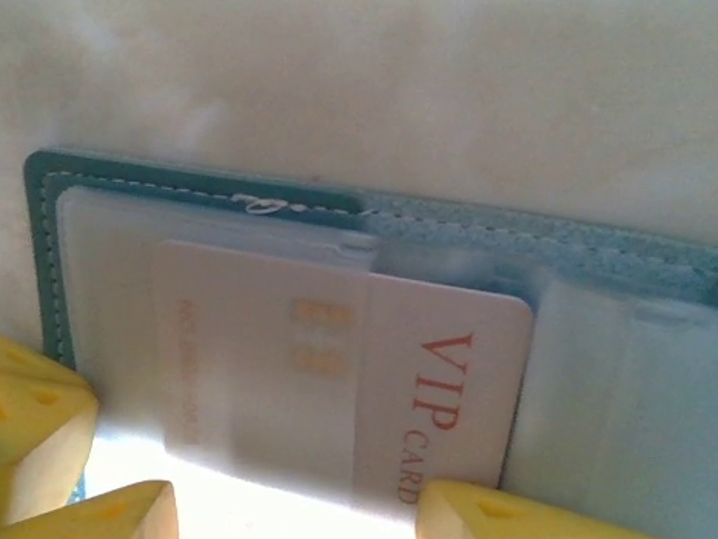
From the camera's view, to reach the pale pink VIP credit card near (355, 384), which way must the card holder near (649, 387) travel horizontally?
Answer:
left
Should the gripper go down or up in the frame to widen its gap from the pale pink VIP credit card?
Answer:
down
